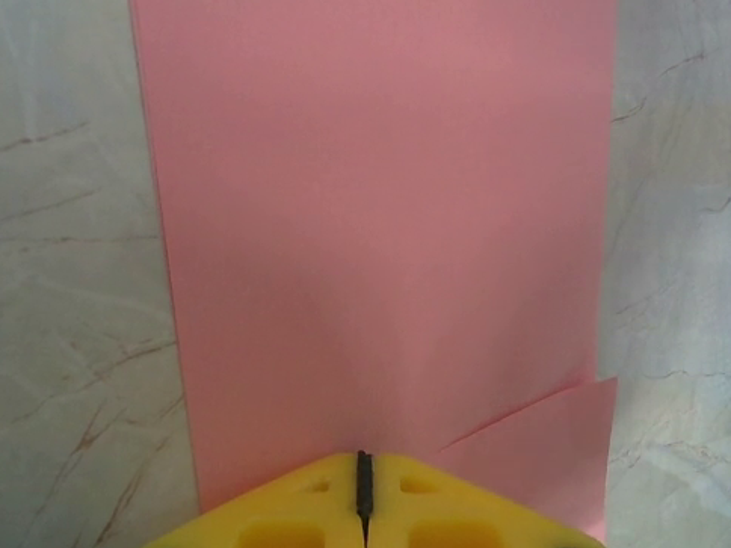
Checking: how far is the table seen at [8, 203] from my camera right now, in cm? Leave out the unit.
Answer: 5.7
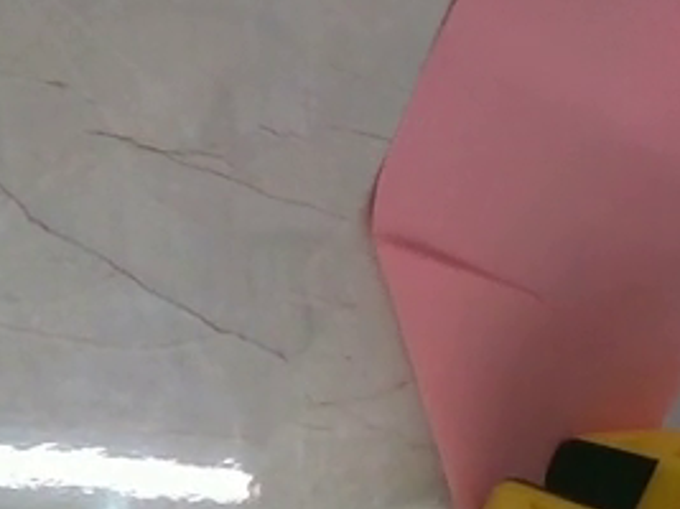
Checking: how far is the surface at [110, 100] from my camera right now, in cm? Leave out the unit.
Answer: 14.7
